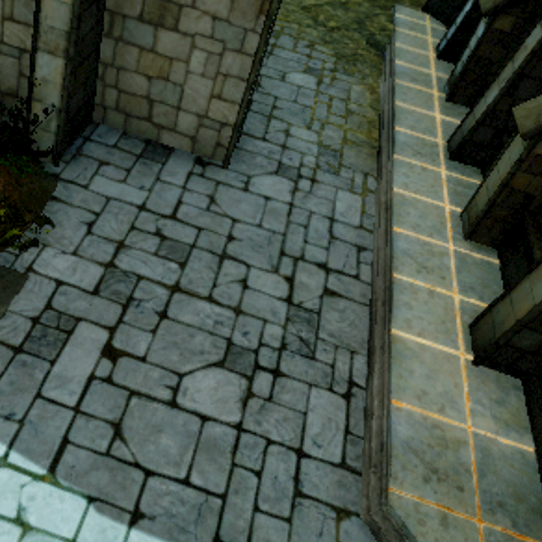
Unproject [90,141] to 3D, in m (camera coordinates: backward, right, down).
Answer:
(-9.67, -3.13, -2.22)

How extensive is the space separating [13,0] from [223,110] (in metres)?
3.63

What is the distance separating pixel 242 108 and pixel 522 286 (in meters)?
4.71

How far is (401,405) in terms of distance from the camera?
292 inches

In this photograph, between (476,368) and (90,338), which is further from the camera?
(476,368)

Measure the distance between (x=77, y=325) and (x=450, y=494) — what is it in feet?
14.8

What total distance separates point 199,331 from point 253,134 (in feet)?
16.5

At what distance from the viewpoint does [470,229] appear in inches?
395

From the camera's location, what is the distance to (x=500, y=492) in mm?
7023

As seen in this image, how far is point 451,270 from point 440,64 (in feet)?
26.2

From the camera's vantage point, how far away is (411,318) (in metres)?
8.53

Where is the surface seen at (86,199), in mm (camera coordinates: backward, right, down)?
(-8650, -2843, -1100)

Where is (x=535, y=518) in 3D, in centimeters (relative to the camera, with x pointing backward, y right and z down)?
(-694, 267, 255)

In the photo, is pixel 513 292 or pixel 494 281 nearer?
pixel 513 292

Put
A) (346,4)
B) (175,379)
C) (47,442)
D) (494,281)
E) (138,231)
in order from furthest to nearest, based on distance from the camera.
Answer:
(346,4) → (494,281) → (138,231) → (175,379) → (47,442)

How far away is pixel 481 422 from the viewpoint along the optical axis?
763 centimetres

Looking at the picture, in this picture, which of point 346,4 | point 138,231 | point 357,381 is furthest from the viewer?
point 346,4

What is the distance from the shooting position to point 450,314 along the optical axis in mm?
8822

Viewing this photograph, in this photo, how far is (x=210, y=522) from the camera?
6.02 meters

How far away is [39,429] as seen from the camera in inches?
238

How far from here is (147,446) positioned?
6.32 m

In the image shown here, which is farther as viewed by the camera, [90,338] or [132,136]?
[132,136]

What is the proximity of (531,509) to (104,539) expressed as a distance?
4492mm
